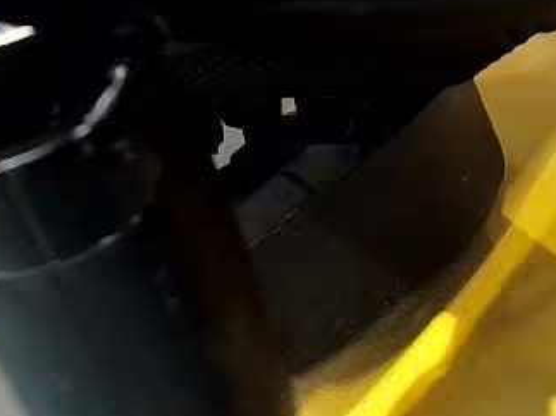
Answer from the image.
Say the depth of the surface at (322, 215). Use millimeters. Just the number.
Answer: 115
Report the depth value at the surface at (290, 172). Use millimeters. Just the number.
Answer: 112
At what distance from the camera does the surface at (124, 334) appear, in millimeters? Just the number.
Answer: 64
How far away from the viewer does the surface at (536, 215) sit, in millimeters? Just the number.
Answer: 116
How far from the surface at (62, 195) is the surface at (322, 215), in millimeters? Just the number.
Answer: 66
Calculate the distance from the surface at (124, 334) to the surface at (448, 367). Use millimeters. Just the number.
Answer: 73
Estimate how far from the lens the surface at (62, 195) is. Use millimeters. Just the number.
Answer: 58
